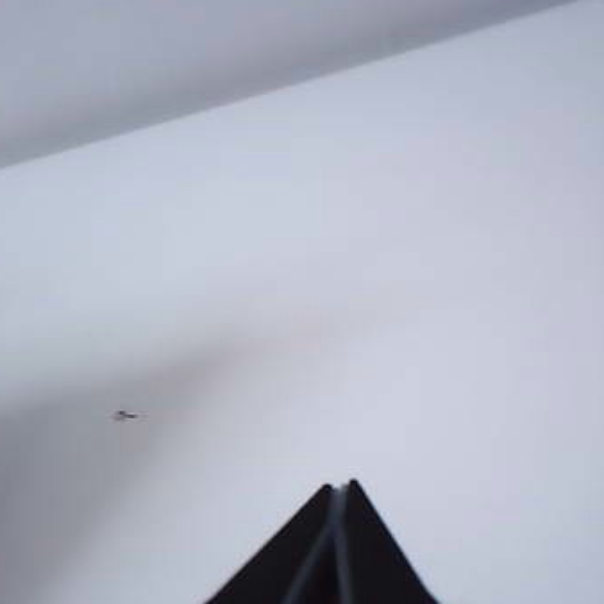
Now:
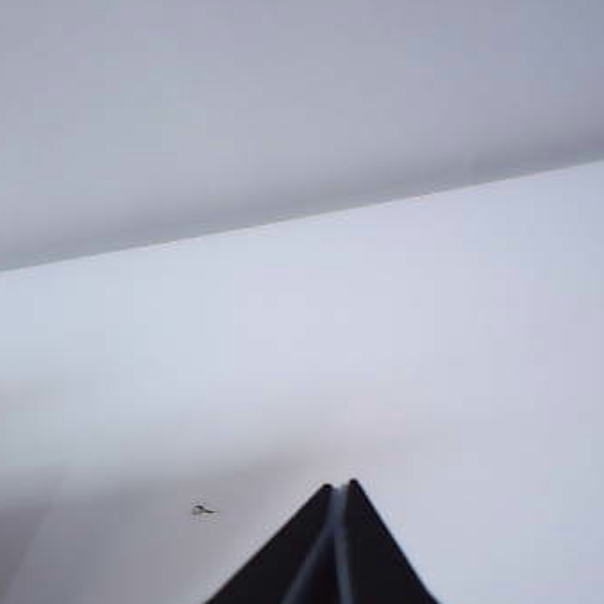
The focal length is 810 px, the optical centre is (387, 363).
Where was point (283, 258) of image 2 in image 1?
[196, 149]
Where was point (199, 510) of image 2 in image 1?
[121, 416]
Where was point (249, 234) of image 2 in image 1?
[157, 128]
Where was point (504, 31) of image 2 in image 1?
out of view
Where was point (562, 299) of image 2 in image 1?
[498, 161]
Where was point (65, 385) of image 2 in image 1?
out of view
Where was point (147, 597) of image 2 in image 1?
[70, 519]
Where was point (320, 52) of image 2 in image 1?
out of view
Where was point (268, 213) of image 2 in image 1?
[178, 104]
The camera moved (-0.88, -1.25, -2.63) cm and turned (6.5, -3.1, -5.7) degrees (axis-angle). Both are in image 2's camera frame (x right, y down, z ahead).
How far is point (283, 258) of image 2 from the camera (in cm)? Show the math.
Same point in image 1: (196, 149)
Lens distortion: small
Corrected for the turn = (196, 149) rotated by (-6.5, 3.1, 5.7) degrees = (263, 231)
Disparity in y = 231 − 258 = -27 px
Pixels from centre = 231 − 363 = -132 px
Depth = (focal length × move down − pixels from centre × move ahead) ÷ disparity = (810 × (-1.25) − (-132) × (-2.63)) ÷ (-27) = (-1012.5 − 347.16) ÷ (-27) = -1359.66 ÷ (-27) = 50.4 cm
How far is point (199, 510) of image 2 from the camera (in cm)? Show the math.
Same point in image 1: (121, 416)
Lens distortion: small
Corrected for the turn = (121, 416) rotated by (-6.5, 3.1, 5.7) degrees = (157, 483)
Disparity in x = 157 − 199 = -42 px
Pixels from centre = 157 − 387 = -230 px
Depth = (focal length × move right − pixels from centre × move ahead) ÷ disparity = (810 × (-0.88) − (-230) × (-2.63)) ÷ (-42) = (-712.8 − 604.9) ÷ (-42) = -1317.7 ÷ (-42) = 31.4 cm
